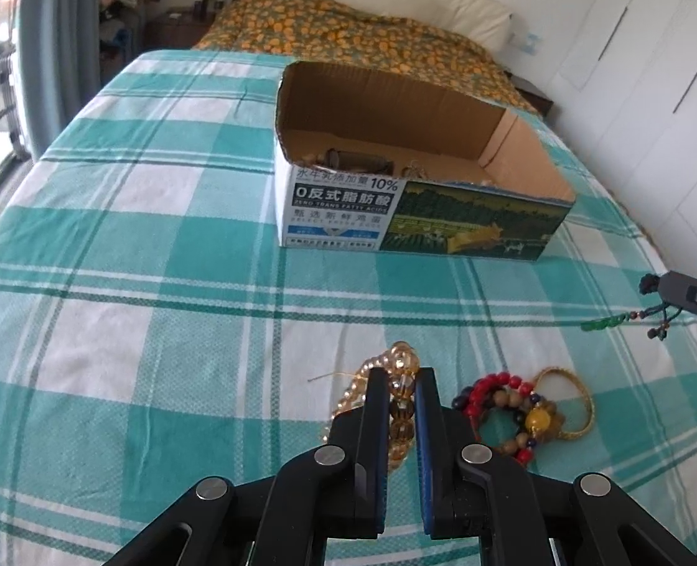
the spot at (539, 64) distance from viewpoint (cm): 230.3
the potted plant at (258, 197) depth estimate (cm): no potted plant in view
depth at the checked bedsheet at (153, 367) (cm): 22.0
